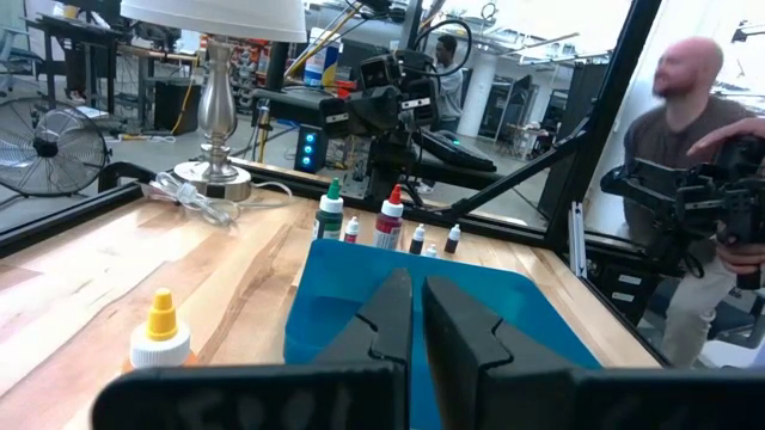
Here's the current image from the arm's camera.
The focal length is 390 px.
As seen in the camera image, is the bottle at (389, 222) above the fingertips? Yes.
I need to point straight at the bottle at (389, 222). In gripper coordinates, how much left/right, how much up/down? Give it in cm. It's 0.8 centimetres to the left and 11.5 centimetres down.
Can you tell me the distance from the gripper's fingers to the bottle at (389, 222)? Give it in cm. 37.8 centimetres from the fingertips.
